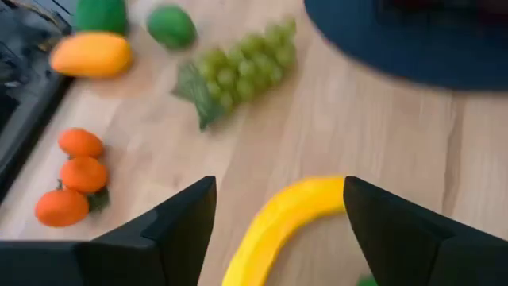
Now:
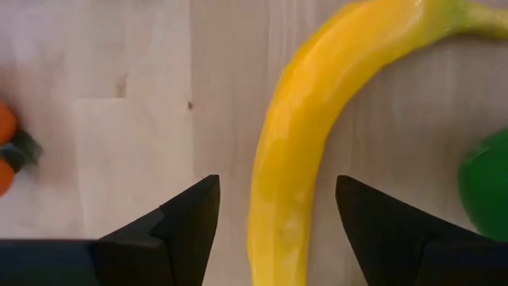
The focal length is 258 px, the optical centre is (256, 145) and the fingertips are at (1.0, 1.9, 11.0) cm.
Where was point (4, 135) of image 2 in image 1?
[93, 187]
